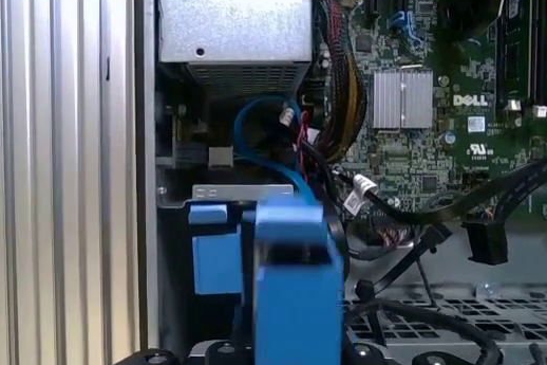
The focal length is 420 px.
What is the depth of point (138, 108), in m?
0.167
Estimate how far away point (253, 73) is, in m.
0.187
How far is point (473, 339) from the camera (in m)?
0.246
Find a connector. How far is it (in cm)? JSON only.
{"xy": [487, 236], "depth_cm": 13.2}
